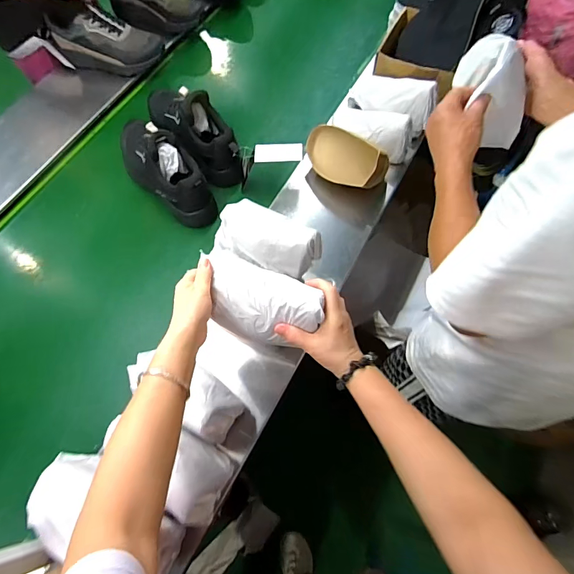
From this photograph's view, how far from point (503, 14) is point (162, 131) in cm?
83.3

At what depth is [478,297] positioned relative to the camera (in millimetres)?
348

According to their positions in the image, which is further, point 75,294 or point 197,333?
point 75,294

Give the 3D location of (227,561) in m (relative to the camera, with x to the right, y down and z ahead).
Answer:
(-0.197, 0.885, 1.136)

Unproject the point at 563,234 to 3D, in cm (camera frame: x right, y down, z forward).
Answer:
(18.2, -3.4, 26.0)

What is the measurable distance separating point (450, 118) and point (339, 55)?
2.487 ft

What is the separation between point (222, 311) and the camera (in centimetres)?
50.3

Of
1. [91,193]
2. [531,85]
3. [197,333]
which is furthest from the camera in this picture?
[91,193]

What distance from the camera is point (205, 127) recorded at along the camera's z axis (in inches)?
35.25

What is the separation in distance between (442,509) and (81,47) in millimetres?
1283

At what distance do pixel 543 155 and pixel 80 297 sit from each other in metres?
0.844

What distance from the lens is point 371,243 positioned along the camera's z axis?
118.7 centimetres

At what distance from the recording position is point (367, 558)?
3.719ft

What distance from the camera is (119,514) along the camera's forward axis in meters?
0.308

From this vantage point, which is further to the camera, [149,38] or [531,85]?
[149,38]

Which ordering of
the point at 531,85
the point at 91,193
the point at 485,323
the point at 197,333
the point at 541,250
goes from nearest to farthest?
1. the point at 541,250
2. the point at 485,323
3. the point at 197,333
4. the point at 531,85
5. the point at 91,193

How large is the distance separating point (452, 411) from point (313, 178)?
0.575m

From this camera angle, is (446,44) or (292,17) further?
(292,17)

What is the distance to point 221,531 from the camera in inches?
44.46

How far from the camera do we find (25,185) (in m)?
0.869

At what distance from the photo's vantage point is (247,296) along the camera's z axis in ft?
1.627

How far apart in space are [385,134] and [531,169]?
2.094 ft

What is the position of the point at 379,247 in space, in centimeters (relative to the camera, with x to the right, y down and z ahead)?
(28.1, -12.0, 117.9)
